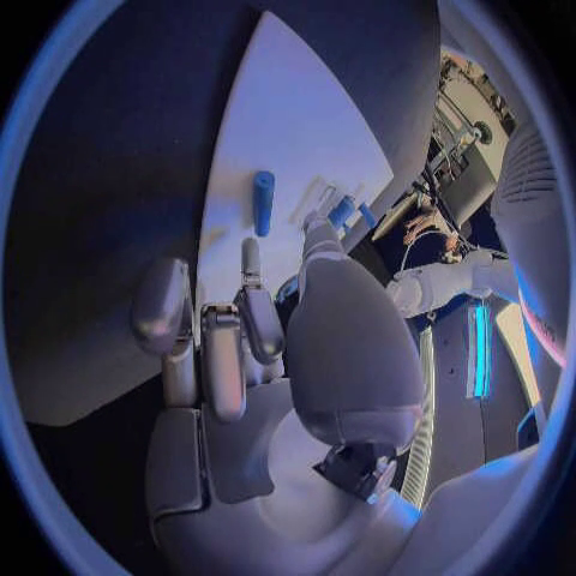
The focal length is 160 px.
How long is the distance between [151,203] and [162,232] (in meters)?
0.022

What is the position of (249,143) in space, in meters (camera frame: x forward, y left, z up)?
(0.081, 0.021, 0.070)

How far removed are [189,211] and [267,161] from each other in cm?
6.1

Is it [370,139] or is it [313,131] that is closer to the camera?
[313,131]

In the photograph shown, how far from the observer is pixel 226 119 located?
6.3 centimetres

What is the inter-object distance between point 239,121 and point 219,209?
0.052 meters

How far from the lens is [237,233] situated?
14.0cm

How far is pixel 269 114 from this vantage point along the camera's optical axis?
0.073m

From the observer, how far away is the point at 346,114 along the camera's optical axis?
0.098 metres

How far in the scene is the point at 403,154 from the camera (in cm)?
22.3

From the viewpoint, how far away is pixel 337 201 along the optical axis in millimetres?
171

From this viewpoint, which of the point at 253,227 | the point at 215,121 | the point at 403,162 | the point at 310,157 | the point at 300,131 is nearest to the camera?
the point at 215,121

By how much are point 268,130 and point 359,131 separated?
104 millimetres

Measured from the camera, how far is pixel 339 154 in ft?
0.437

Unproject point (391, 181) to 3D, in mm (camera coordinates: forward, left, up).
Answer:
(309, -262, 206)

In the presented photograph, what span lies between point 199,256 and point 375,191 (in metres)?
0.328

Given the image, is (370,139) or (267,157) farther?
(370,139)

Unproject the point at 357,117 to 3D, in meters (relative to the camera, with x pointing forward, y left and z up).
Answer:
(0.104, -0.065, 0.122)

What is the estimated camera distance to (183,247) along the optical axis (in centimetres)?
11.3

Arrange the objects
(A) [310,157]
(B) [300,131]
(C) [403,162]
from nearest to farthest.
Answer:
1. (B) [300,131]
2. (A) [310,157]
3. (C) [403,162]

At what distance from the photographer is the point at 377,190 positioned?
27.9 centimetres

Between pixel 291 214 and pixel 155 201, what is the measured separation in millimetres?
131
